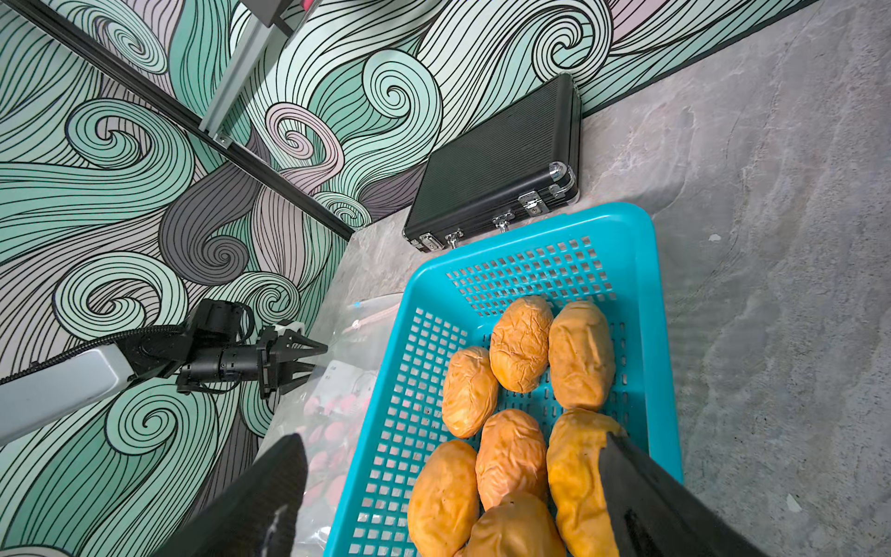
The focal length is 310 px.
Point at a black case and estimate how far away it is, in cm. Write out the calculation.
Location: (499, 175)
Endpoints: (403, 236), (580, 129)
Apparent size = sqrt((580 - 403)^2 + (236 - 129)^2) = 207 px
Physical size ≈ 31.4 cm
Distance = focal length * physical size / apparent size = 310 * 31.4 / 207 = 47.0 cm
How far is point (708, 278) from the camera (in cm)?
28.0
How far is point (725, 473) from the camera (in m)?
0.216
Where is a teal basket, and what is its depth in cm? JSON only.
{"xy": [583, 256], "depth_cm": 28.6}
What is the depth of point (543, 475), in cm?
25.7
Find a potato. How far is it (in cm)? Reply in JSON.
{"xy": [443, 505], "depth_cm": 27.3}
